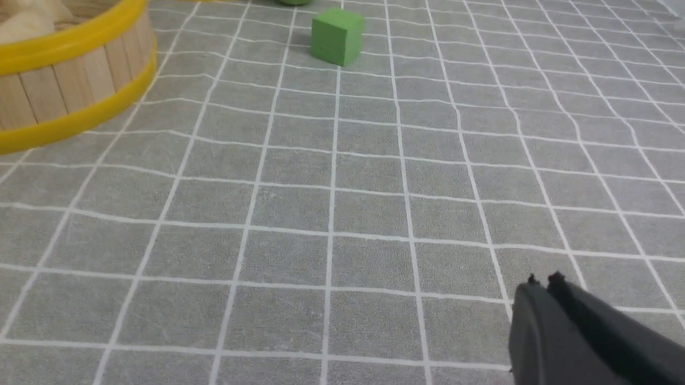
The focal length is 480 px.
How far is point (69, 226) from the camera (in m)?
0.26
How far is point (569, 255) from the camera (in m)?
0.29
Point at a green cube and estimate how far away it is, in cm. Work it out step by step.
Location: (336, 23)
Edges: (311, 33), (362, 40)
Size in pixels = sqrt((362 - 311)^2 + (40 - 33)^2) = 51 px
Physical size ≈ 4.5 cm
Depth = focal length * physical size / size in pixels = 480 * 4.5 / 51 = 42.4 cm
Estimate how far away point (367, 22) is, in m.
0.51
